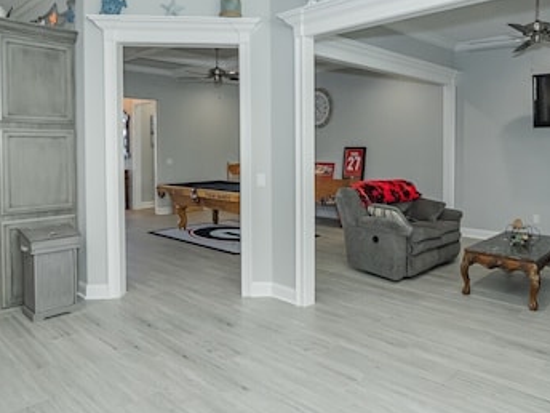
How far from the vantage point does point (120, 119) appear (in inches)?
168

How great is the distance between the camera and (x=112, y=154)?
14.0 ft

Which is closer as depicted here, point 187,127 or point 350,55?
point 350,55

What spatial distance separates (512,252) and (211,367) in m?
2.73

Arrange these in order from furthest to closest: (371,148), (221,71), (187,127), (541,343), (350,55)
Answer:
(187,127)
(371,148)
(221,71)
(350,55)
(541,343)

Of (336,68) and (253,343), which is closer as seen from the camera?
(253,343)

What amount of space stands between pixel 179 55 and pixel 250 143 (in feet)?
13.4

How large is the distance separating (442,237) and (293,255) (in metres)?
1.92

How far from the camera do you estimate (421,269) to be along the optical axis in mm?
4867

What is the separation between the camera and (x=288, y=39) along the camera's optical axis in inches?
155

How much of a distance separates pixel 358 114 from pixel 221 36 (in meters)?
4.58

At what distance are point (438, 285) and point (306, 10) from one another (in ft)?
9.50

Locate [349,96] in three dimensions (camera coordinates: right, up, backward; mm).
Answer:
(1369, 2011, -8253)

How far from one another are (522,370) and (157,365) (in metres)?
2.27

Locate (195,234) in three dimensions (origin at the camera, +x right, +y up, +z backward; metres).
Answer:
(-1.17, -0.39, -7.30)

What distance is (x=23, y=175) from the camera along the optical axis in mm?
4159

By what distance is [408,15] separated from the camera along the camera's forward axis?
3041 mm

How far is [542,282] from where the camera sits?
15.0 ft

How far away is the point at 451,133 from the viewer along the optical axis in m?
6.65

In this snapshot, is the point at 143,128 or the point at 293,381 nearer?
the point at 293,381

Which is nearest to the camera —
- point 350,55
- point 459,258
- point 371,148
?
point 350,55

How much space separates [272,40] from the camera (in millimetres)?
4050

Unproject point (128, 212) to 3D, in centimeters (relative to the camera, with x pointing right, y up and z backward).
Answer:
(-296, -6, -995)
